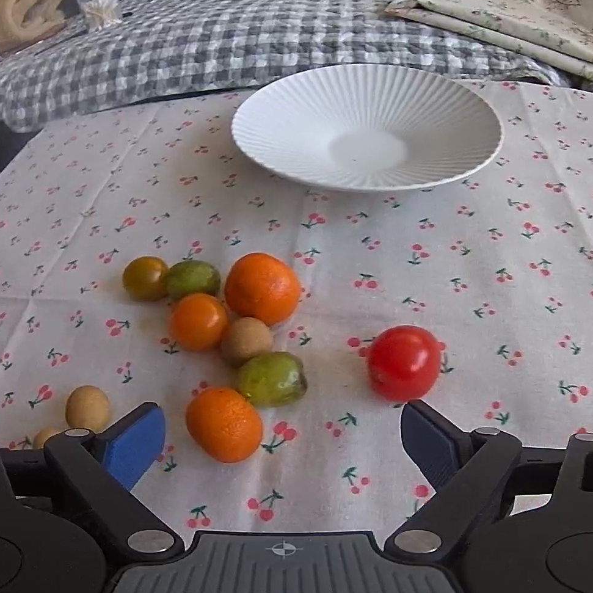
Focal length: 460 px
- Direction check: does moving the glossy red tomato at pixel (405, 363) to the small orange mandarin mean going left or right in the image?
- Left
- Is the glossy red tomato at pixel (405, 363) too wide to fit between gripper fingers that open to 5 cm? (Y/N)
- N
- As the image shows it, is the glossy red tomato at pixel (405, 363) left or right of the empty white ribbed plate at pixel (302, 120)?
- Right
